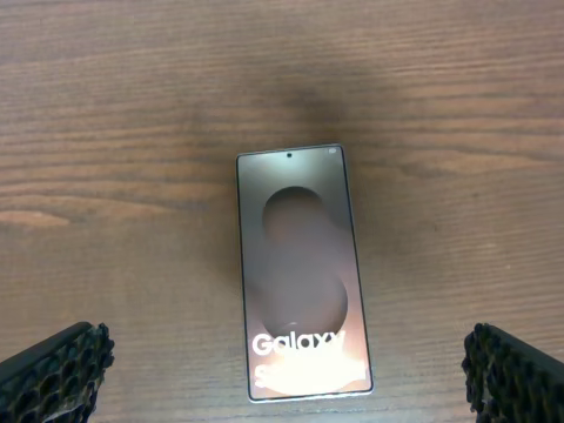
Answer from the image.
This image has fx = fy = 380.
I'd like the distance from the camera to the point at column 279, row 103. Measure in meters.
roughly 0.289 m
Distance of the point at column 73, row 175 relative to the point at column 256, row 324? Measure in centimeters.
roughly 17.3 cm
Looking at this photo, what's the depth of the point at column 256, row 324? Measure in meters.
roughly 0.242 m
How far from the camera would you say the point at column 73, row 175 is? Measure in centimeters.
roughly 28.1 cm
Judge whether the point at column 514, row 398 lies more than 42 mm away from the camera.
yes
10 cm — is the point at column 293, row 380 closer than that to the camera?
no
